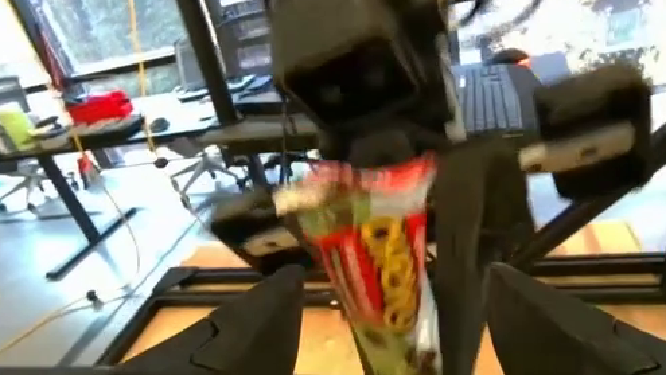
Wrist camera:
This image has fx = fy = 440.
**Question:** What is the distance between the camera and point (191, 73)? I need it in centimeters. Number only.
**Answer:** 285.3

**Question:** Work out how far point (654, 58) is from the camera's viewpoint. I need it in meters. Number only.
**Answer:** 2.793

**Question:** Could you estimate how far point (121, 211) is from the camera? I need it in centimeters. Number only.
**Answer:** 314.5

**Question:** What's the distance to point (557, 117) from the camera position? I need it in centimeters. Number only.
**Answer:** 16.9

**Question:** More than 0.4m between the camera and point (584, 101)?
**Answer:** No.

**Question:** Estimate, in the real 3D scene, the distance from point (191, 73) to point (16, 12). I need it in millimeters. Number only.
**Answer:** 1731

